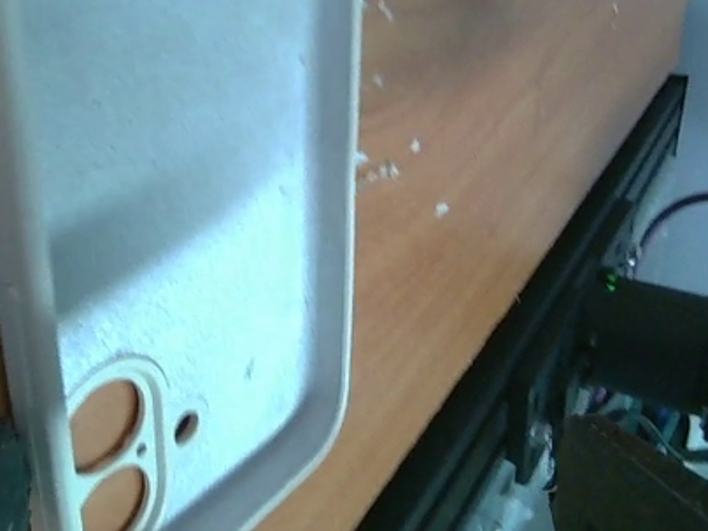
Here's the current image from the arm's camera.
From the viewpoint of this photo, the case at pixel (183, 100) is 0.11 metres away.
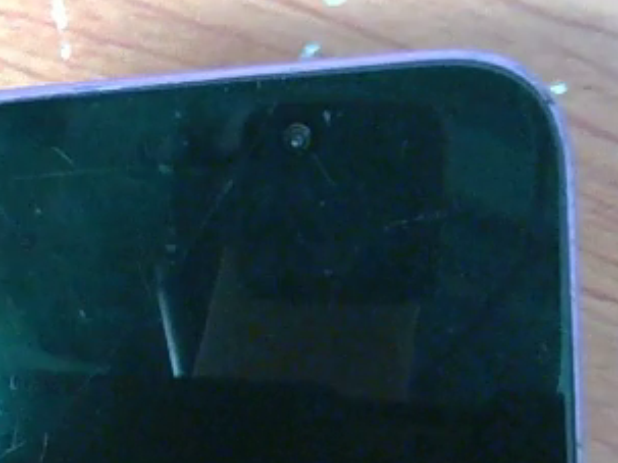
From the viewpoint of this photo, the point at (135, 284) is 0.08 metres away.
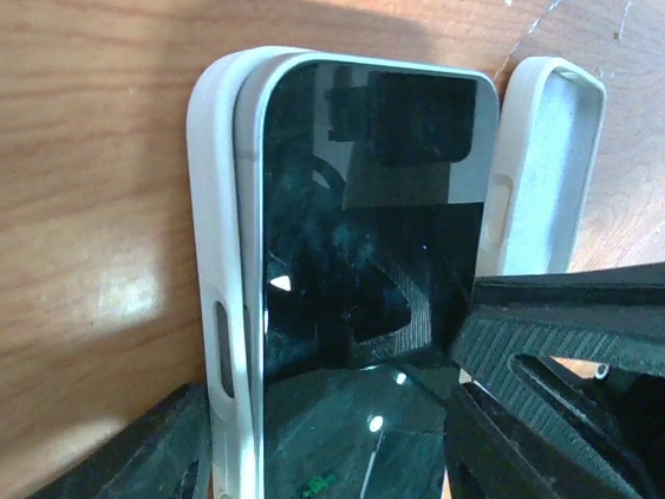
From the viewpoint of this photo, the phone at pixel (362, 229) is 0.09 metres away.
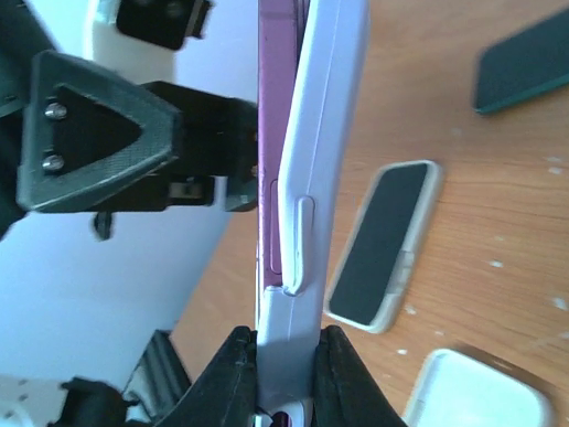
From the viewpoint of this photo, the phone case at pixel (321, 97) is 0.07 metres away.
